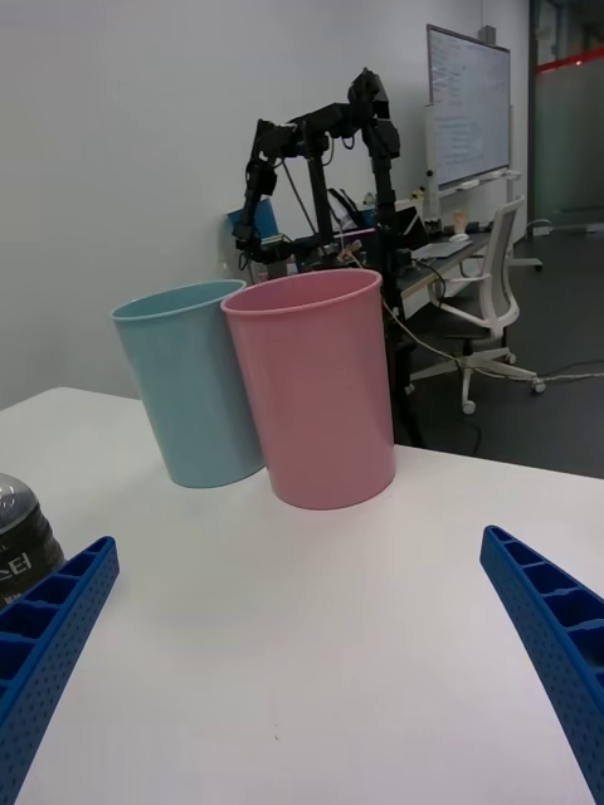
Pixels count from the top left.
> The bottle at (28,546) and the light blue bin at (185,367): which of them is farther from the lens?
the light blue bin
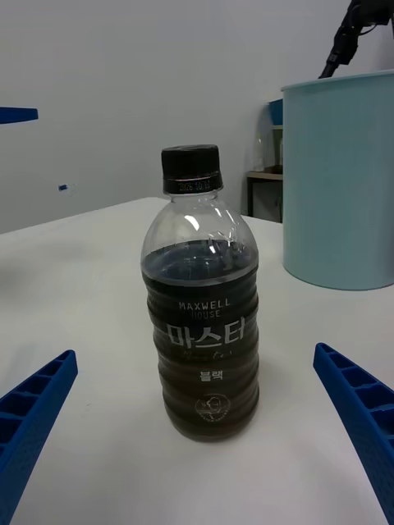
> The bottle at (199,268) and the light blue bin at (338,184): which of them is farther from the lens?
the light blue bin
